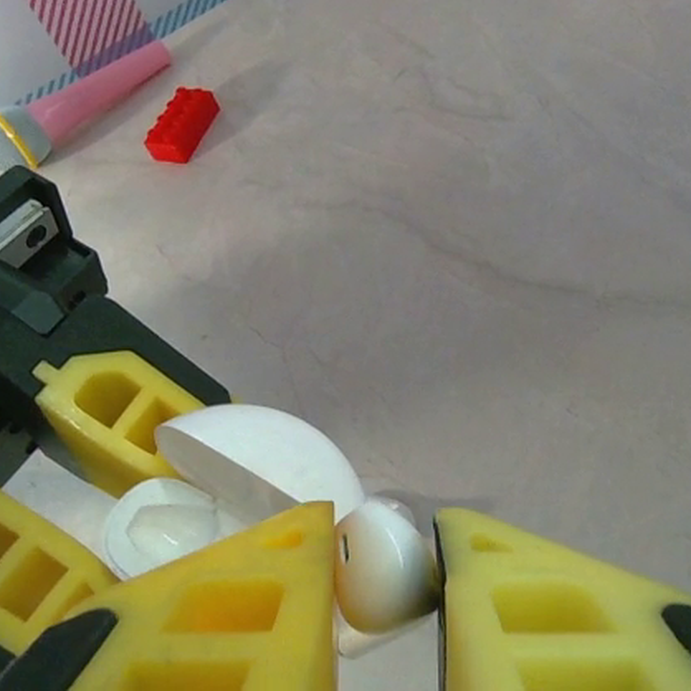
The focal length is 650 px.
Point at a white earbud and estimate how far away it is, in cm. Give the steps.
Position in the image: (387, 587)
Endpoints: (360, 506), (400, 625)
Apparent size = √((400 - 360)² + (625 - 506)²) = 126 px
Actual size ≈ 1.5 cm
Distance = focal length × actual size / apparent size = 650 × 1.5 / 126 = 7.7 cm
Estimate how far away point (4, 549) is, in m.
0.117
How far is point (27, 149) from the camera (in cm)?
51.0
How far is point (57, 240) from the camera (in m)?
0.160
